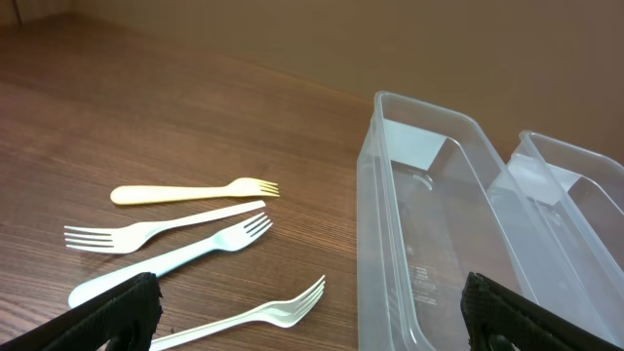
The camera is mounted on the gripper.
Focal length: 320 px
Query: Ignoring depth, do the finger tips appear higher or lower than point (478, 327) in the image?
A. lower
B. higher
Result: B
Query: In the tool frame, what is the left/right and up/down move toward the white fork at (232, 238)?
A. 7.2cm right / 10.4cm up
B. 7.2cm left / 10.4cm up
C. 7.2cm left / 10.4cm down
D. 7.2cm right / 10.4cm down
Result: C
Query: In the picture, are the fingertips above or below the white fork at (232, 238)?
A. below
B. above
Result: A
